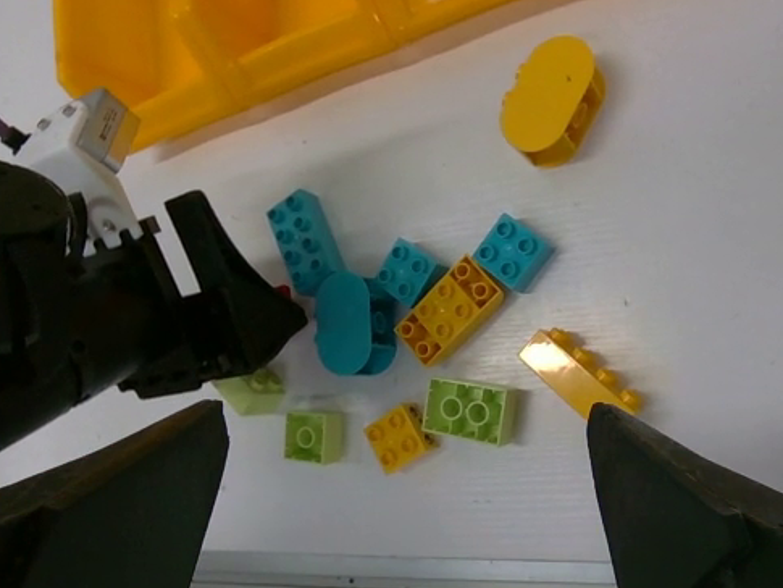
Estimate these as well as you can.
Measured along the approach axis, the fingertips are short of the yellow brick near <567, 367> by 0.115 m.
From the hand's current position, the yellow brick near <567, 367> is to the right.
